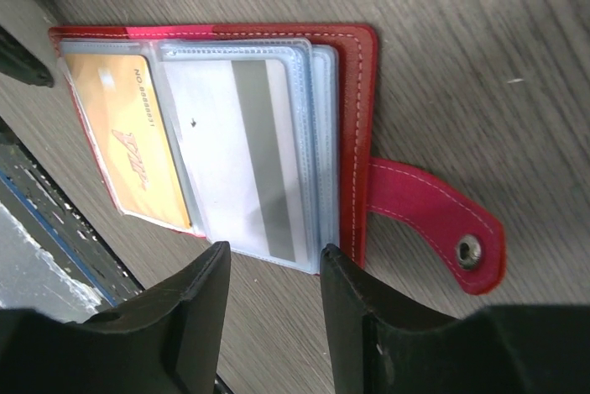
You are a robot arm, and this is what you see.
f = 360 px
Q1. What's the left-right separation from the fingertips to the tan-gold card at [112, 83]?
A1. left: 0.07 metres

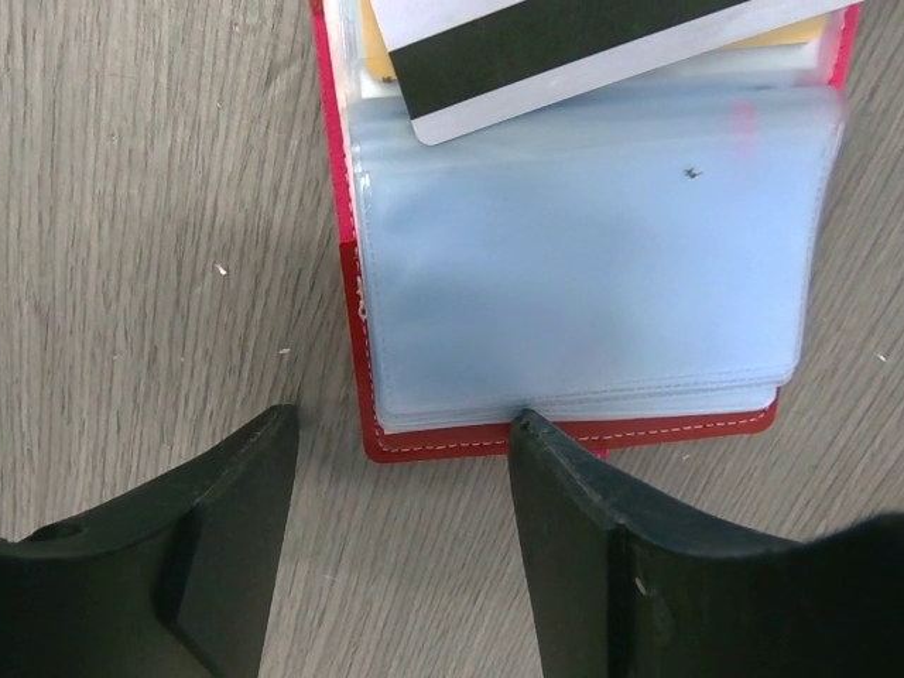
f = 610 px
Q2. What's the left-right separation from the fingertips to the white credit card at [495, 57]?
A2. right: 0.02 metres

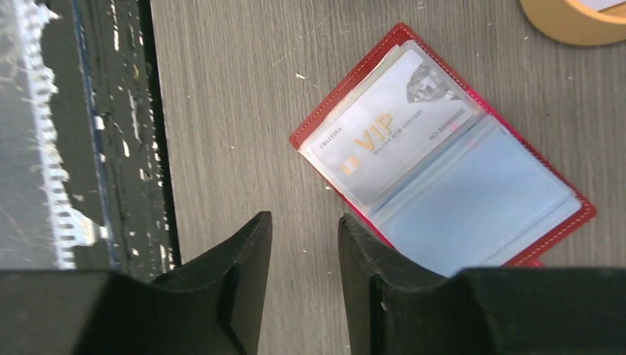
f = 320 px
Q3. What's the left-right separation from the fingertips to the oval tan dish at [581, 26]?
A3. right: 0.13 metres

